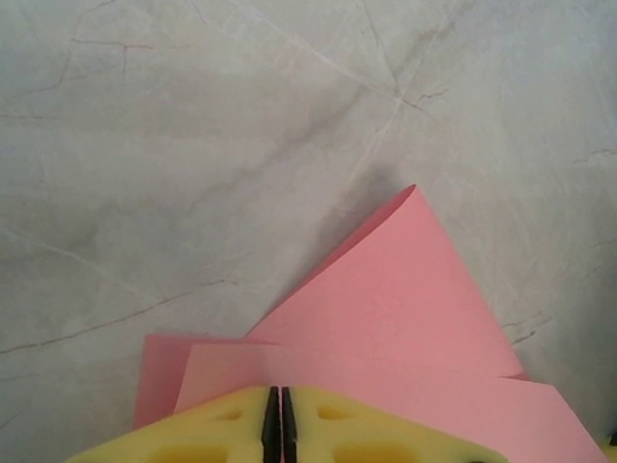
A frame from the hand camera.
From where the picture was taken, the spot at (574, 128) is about 15.2 cm away.
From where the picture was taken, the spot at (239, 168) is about 9.6 cm away.
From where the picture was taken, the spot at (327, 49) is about 10.8 cm away.
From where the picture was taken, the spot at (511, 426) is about 12.6 cm away.
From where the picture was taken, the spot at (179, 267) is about 8.9 cm away.
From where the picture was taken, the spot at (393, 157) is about 11.5 cm away.
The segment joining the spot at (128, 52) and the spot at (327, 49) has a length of 4.2 cm.
